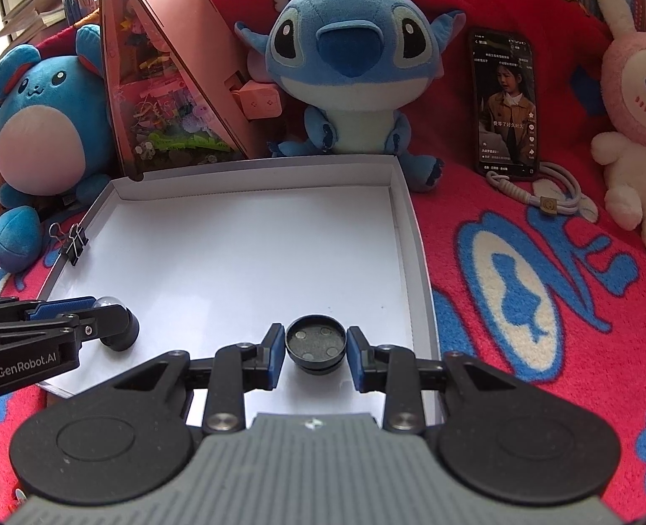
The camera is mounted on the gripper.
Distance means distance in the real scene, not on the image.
The distance separating the spot at [177, 153] and the spot at [523, 251] is roughly 34.4cm.
The spot at [431, 265] is at a depth of 22.4cm.
In camera coordinates, the spot at [193, 367] has a depth of 8.4cm.
Looking through the camera, the spot at [177, 153] is about 28.9cm away.
Measured from the camera, the spot at [466, 346] sits behind the spot at [199, 452] by 13.7cm.
Weighing the spot at [465, 325] against the spot at [523, 251] for camera distance, the nearer is the spot at [465, 325].
A straight line from the spot at [465, 325] to the spot at [466, 346] would be 1.5cm long.
